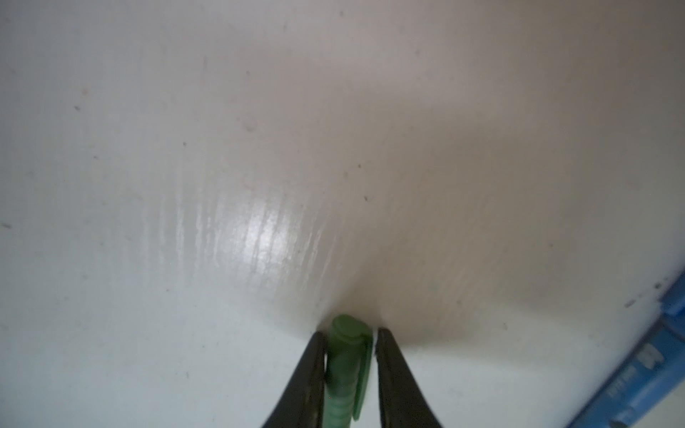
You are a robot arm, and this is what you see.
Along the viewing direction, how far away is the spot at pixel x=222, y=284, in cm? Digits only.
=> 8.7
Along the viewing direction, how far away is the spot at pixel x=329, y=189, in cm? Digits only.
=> 7.5
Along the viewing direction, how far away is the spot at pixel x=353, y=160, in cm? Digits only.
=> 7.2
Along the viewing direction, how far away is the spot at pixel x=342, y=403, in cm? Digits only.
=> 9.4
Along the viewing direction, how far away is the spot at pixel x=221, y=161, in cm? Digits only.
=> 7.1
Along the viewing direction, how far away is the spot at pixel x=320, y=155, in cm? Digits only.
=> 7.1
